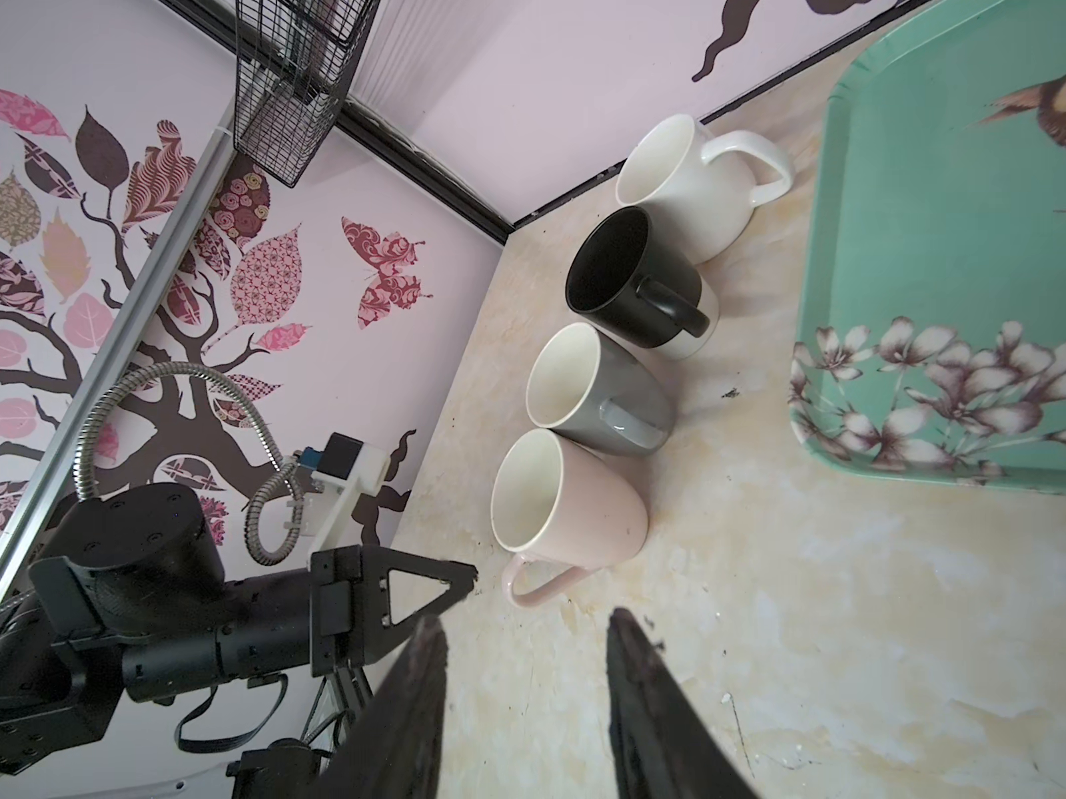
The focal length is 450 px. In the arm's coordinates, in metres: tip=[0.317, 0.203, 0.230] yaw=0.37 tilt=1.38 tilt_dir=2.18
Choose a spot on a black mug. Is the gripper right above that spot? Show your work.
Black mug: at (636, 287)
Where the gripper would land: (908, 749)
Gap right in the picture ≈ -0.005 m
Gap up in the picture ≈ 0.234 m
Picture right, in the arm's axes = (cos(yaw), sin(yaw)) = (cos(0.37), sin(0.37)) = (0.932, 0.362)
Picture up, in the arm's axes = (-sin(yaw), cos(yaw)) = (-0.362, 0.932)
Move = gap right × picture right + gap up × picture up = -0.005 × (0.932, 0.362) + 0.234 × (-0.362, 0.932) = (-0.089, 0.216) m
Target = tip + move = (0.317, 0.203) + (-0.089, 0.216) = (0.228, 0.419) m
Distance to move = √((-0.089)² + 0.216²) = 0.234 m
Lined up (within 0.02 m)? 0.234 ≥ 0.02, so no
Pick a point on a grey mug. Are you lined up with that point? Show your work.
Grey mug: at (596, 397)
Where the gripper would land: (908, 749)
Gap right in the picture ≈ -0.057 m
Gap up in the picture ≈ 0.176 m
Picture right, in the arm's axes = (cos(yaw), sin(yaw)) = (cos(0.37), sin(0.37)) = (0.932, 0.362)
Picture up, in the arm's axes = (-sin(yaw), cos(yaw)) = (-0.362, 0.932)
Move = gap right × picture right + gap up × picture up = -0.057 × (0.932, 0.362) + 0.176 × (-0.362, 0.932) = (-0.117, 0.143) m
Target = tip + move = (0.317, 0.203) + (-0.117, 0.143) = (0.200, 0.346) m
Distance to move = √((-0.117)² + 0.143²) = 0.185 m
Lined up (within 0.02 m)? 0.185 ≥ 0.02, so no
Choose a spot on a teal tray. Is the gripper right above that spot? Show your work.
Teal tray: at (987, 353)
Where the gripper would land: (908, 749)
Gap right in the picture ≈ 0.114 m
Gap up in the picture ≈ 0.131 m
Picture right, in the arm's axes = (cos(yaw), sin(yaw)) = (cos(0.37), sin(0.37)) = (0.932, 0.362)
Picture up, in the arm's axes = (-sin(yaw), cos(yaw)) = (-0.362, 0.932)
Move = gap right × picture right + gap up × picture up = 0.114 × (0.932, 0.362) + 0.131 × (-0.362, 0.932) = (0.059, 0.163) m
Target = tip + move = (0.317, 0.203) + (0.059, 0.163) = (0.376, 0.366) m
Distance to move = √(0.059² + 0.163²) = 0.173 m
Lined up (within 0.02 m)? 0.173 ≥ 0.02, so no
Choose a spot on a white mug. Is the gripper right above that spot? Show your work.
White mug: at (698, 192)
Where the gripper would land: (908, 749)
Gap right in the picture ≈ 0.055 m, after correcting for the viewing angle (in raw pixels, the point is left of the landing spot)
Gap up in the picture ≈ 0.313 m
Picture right, in the arm's axes = (cos(yaw), sin(yaw)) = (cos(0.37), sin(0.37)) = (0.932, 0.362)
Picture up, in the arm's axes = (-sin(yaw), cos(yaw)) = (-0.362, 0.932)
Move = gap right × picture right + gap up × picture up = 0.055 × (0.932, 0.362) + 0.313 × (-0.362, 0.932) = (-0.062, 0.312) m
Target = tip + move = (0.317, 0.203) + (-0.062, 0.312) = (0.255, 0.515) m
Distance to move = √((-0.062)² + 0.312²) = 0.318 m
Lined up (within 0.02 m)? 0.318 ≥ 0.02, so no
